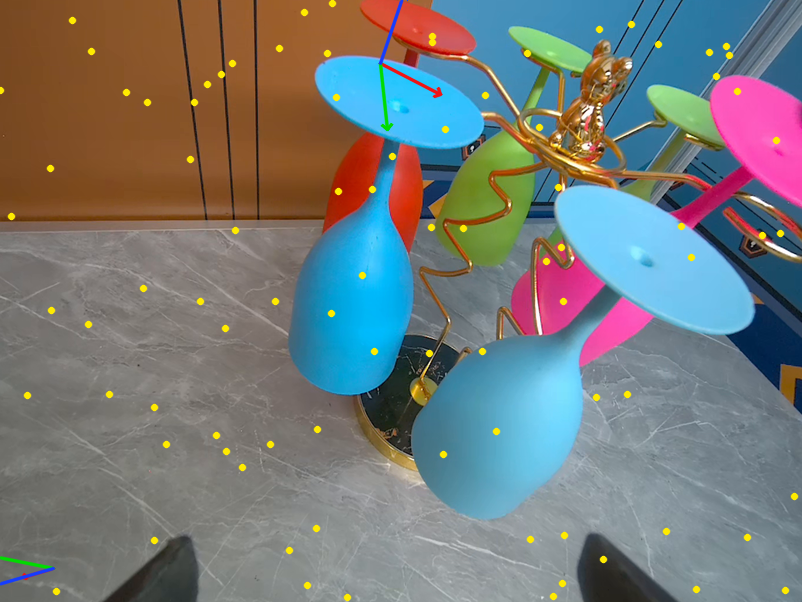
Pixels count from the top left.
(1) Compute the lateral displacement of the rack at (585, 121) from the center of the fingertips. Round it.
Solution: 11 centimeters to the right
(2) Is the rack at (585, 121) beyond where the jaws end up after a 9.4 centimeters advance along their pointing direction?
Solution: Yes
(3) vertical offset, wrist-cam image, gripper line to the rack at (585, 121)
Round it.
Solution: 9 centimeters up
